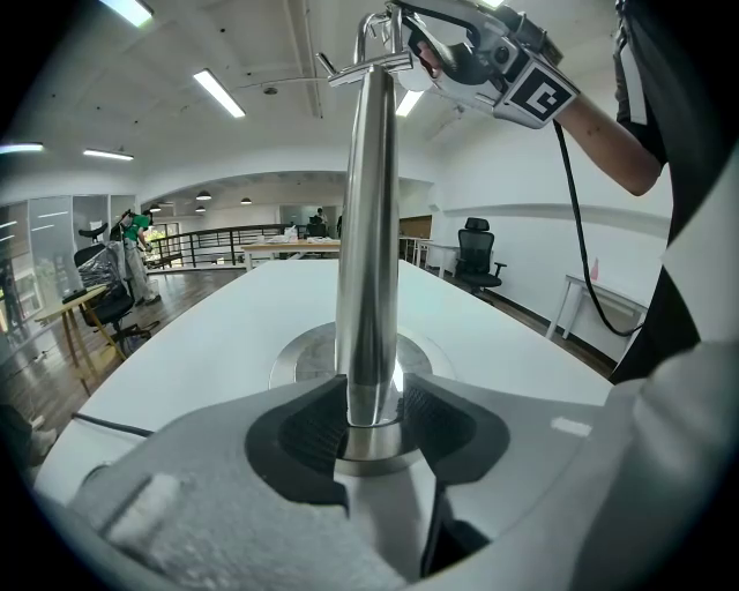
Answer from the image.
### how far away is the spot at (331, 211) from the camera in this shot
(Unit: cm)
478.2 cm

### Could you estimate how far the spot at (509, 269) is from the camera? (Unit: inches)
88.6 in

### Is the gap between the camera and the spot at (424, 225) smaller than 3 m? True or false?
false

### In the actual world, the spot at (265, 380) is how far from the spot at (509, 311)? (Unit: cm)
289.0 cm

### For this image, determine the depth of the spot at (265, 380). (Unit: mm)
148 mm

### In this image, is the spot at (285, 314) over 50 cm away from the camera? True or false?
false

